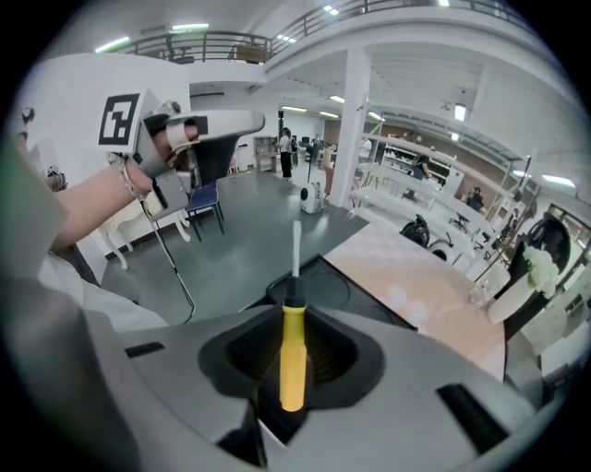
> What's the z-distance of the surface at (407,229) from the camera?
Somewhere near 54.4 in.
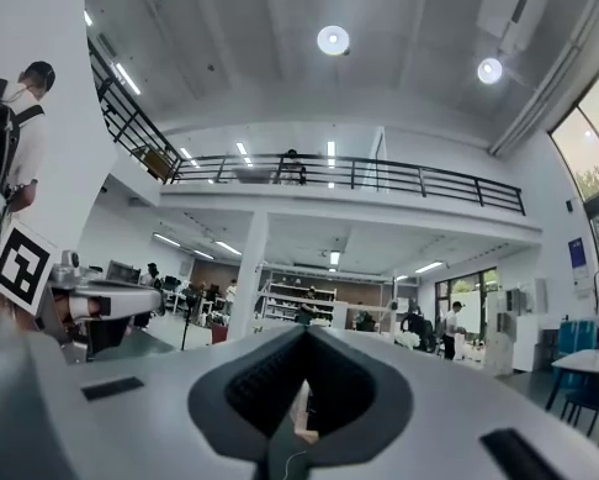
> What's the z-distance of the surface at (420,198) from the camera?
Somewhere near 101.5 in.
